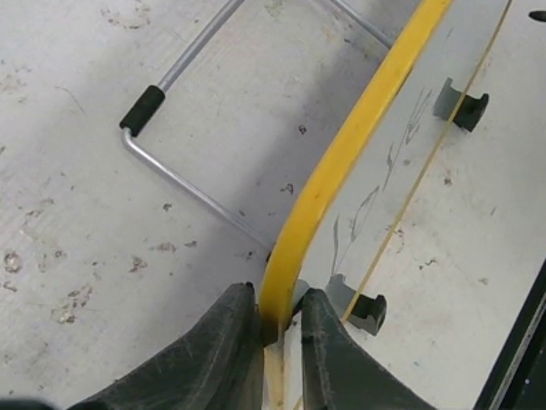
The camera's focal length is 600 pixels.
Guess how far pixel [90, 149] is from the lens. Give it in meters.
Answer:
Roughly 0.293 m from the viewpoint.
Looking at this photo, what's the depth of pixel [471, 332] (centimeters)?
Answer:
The camera is 37.0 cm from pixel [471, 332].
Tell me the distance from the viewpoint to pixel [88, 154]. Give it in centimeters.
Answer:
29.3 cm.
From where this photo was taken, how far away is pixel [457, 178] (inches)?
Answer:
About 15.4 in.
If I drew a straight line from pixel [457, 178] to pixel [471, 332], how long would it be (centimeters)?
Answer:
Estimated: 10.1 cm.
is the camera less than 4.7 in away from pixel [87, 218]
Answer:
No
